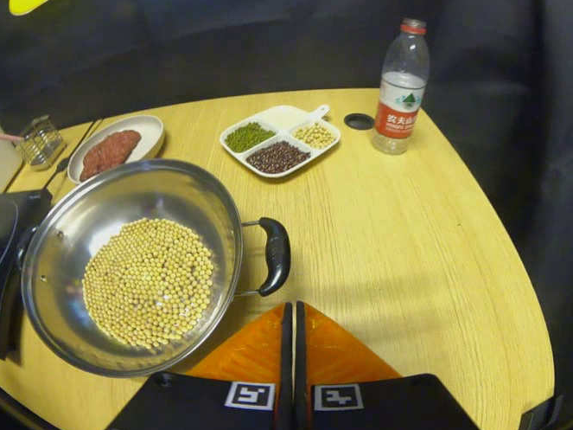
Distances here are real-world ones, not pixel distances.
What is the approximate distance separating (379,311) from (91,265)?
326 mm

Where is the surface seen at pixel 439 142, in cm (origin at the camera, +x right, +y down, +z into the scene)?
(25.3, -13.2, 39.5)

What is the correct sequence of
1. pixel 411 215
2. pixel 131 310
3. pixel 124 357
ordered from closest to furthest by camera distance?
pixel 124 357, pixel 131 310, pixel 411 215

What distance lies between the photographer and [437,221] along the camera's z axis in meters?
0.29

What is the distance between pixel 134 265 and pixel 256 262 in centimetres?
14.0

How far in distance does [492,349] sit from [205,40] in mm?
726

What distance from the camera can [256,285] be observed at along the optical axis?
0.27 metres

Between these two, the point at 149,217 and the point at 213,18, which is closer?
the point at 149,217

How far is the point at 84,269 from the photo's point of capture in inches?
10.62

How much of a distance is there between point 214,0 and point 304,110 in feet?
1.08

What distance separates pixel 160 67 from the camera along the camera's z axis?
501 mm

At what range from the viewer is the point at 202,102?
1.876ft

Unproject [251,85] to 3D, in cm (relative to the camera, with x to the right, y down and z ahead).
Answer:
(-8.0, -32.5, 55.4)

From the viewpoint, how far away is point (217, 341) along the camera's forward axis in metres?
0.23

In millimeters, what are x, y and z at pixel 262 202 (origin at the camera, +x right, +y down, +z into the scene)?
(-30, -18, 343)

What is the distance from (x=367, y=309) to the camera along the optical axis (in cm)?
23.6

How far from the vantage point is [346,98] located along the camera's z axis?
528 millimetres

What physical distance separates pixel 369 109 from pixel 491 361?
1.660ft

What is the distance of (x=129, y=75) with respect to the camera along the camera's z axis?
505mm

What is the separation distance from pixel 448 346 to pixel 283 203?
257 mm

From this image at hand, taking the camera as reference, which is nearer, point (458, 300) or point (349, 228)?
point (458, 300)

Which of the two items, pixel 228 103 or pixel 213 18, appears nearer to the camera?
pixel 213 18

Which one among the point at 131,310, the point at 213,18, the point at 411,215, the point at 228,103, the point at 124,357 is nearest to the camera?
the point at 124,357
